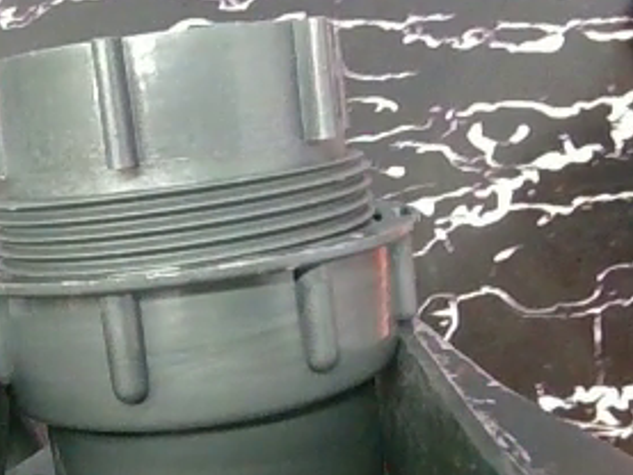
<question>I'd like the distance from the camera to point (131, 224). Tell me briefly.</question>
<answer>Close to 4 inches.</answer>
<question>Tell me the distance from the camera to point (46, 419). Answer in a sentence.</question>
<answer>That's 4 inches.</answer>
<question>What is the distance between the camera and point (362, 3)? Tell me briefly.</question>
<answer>Around 18 inches.</answer>
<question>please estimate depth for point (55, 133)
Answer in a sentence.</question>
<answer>It's roughly 4 inches from the lens.</answer>
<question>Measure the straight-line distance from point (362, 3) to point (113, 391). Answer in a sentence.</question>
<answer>It comes to 15 inches.</answer>
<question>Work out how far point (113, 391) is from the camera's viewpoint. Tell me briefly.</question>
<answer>Somewhere near 4 inches.</answer>
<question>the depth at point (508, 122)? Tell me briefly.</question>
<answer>17 inches, roughly.</answer>
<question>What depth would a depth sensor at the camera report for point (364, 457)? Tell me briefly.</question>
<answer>5 inches or so.</answer>
